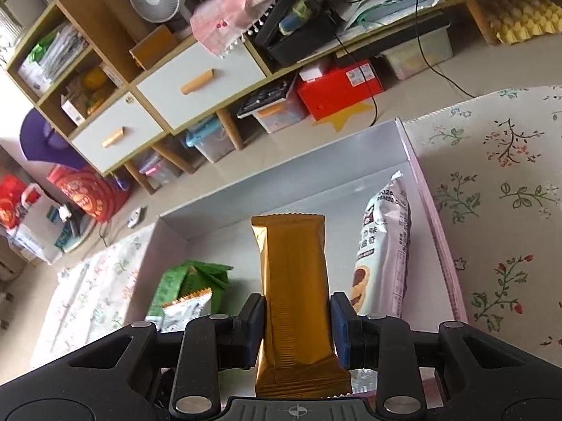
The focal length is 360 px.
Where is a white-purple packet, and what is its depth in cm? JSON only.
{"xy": [382, 249], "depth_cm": 20.6}
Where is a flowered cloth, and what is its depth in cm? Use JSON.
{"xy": [561, 220], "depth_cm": 18.4}
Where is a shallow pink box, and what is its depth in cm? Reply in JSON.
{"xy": [442, 239], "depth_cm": 17.8}
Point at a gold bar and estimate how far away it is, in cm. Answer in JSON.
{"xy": [296, 292], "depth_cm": 12.3}
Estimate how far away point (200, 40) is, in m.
0.852
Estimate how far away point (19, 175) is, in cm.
149.4
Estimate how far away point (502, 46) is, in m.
0.825
